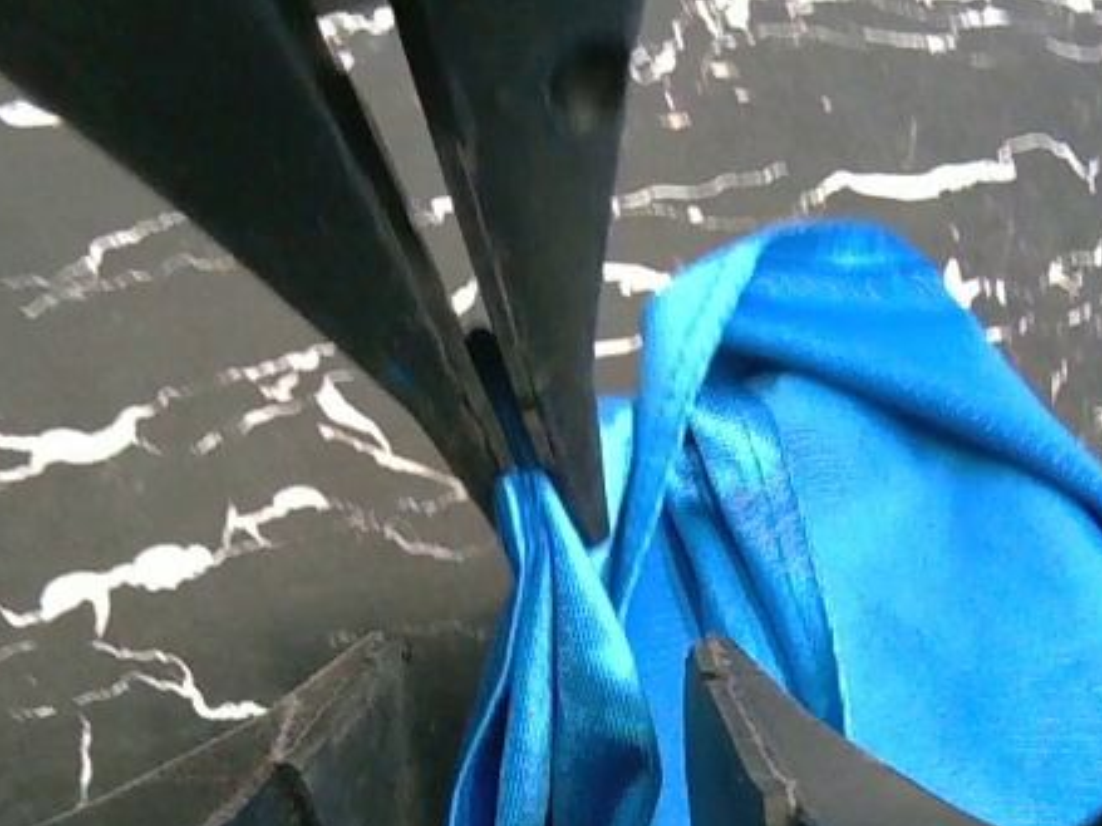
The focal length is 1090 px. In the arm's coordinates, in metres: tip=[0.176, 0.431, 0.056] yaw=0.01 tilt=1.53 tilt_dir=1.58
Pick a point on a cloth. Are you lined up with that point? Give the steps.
Cloth: at (872, 523)
Spot straight below the gripper: (539, 656)
Error right in the picture ≈ 0.060 m
Error up in the picture ≈ 0.043 m
Picture right, in the arm's axes = (cos(yaw), sin(yaw)) = (cos(0.01), sin(0.01)) = (1.000, 0.010)
Picture up, in the arm's axes = (-sin(yaw), cos(yaw)) = (-0.010, 1.000)
Move = error right · picture right + error up · picture up = 0.060 · (1.000, 0.010) + 0.043 · (-0.010, 1.000) = (0.060, 0.044) m
Goal = tip + move = (0.176, 0.431) + (0.060, 0.044) = (0.236, 0.475) m
Distance to move = √(0.060² + 0.044²) = 0.074 m
Lined up (within 0.02 m)? 0.074 ≥ 0.02, so no
